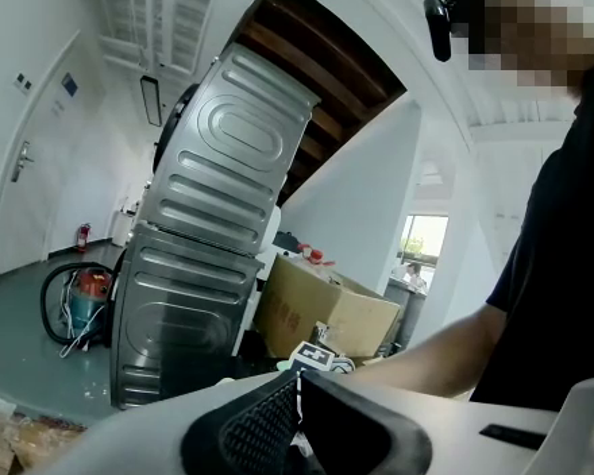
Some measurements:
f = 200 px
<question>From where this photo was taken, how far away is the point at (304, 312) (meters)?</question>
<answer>0.83 metres or so.</answer>
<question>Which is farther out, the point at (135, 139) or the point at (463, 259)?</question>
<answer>The point at (135, 139), by depth.</answer>
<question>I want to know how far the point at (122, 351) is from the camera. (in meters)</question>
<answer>0.56 metres or so.</answer>
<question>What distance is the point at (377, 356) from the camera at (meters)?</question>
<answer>About 1.00 metres from the camera.</answer>
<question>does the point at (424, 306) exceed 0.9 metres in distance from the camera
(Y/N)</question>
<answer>Y</answer>
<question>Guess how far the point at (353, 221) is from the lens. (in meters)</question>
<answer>Depth: 1.59 metres.</answer>
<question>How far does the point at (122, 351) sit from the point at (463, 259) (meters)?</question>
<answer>That's roughly 2.37 metres.</answer>
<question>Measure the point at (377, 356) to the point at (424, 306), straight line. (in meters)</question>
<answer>Roughly 0.96 metres in a straight line.</answer>
